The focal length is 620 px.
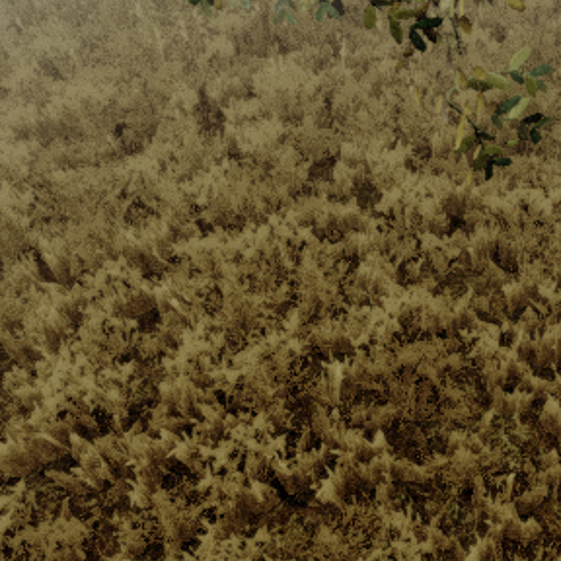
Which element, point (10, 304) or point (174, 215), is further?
point (174, 215)

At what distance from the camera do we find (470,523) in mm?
3590

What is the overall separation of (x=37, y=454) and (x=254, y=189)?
101 inches

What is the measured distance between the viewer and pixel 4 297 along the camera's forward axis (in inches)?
209

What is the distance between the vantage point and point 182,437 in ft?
14.4

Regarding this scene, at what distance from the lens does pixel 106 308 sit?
5.03 meters

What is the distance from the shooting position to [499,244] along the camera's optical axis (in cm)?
490

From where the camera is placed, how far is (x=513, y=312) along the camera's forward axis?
463 cm

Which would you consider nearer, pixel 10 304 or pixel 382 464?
pixel 382 464

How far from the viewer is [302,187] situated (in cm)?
629

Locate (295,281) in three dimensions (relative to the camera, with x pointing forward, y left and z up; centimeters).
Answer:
(509, -15, -1)

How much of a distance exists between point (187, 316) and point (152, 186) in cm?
202

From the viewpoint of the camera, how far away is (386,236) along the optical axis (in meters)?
5.43

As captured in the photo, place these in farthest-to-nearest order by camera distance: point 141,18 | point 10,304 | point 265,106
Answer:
point 141,18 → point 265,106 → point 10,304

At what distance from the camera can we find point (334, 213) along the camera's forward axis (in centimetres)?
547

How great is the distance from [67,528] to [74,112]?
15.9ft

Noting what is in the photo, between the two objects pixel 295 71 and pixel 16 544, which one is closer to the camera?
pixel 16 544

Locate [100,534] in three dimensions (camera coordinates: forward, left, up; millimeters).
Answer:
(4096, 1067, -1562)

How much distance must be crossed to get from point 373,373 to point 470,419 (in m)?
0.75

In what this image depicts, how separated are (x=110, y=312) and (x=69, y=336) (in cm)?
33

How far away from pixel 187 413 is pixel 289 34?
17.1 ft

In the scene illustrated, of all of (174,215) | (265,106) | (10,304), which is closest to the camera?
(10,304)

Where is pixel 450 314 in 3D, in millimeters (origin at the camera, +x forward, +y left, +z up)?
(4399, -1253, -248)
